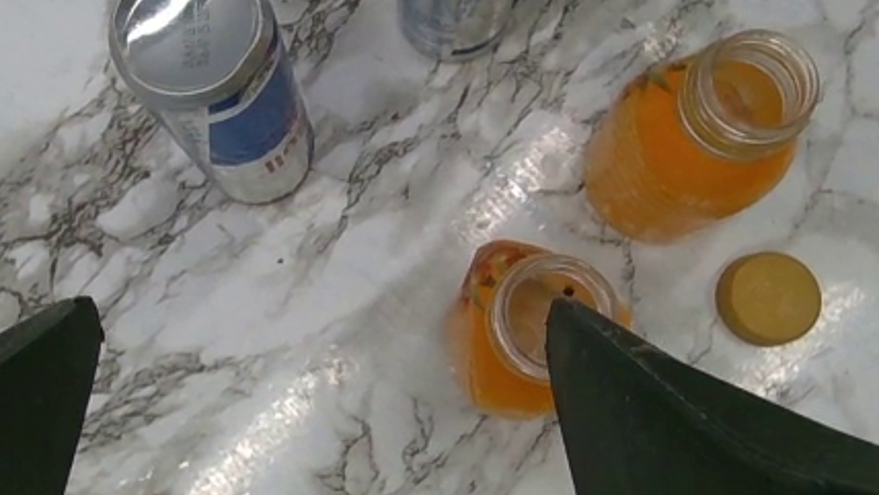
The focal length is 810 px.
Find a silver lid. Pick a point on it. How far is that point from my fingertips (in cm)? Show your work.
Where the fingertips would meet: at (318, 318), depth ~ 14.9 cm
Silver lid: at (194, 17), depth ~ 24.3 cm
Forward = object depth - fingertip depth = 24.3 - 14.9 = 9.4 cm
Right of the fingertips ~ -4.2 cm
Down from the fingertips ~ -7.9 cm
Total distance = sqrt(forward**2 + right**2 + down**2) = sqrt(9.4**2 + (-4.2)**2 + (-7.9)**2) = 13.0 cm
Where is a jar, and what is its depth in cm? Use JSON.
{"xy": [691, 146], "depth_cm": 26.8}
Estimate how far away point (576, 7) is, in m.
0.383
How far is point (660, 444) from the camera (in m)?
0.097
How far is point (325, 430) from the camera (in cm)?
34.8
